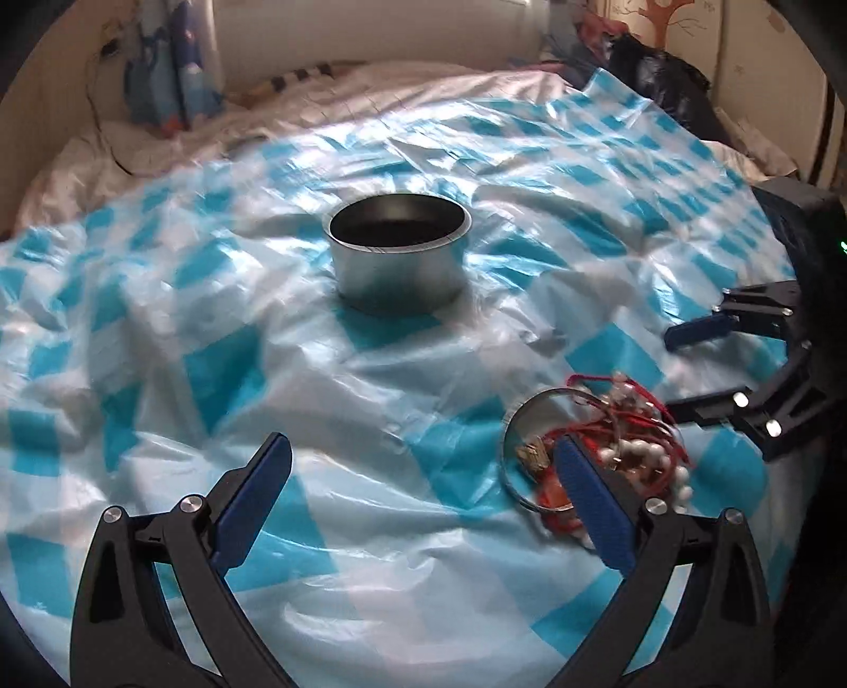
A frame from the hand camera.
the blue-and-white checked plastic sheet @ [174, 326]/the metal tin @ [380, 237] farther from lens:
metal tin
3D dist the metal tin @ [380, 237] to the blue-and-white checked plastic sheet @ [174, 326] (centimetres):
16.8
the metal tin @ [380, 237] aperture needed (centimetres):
8.4
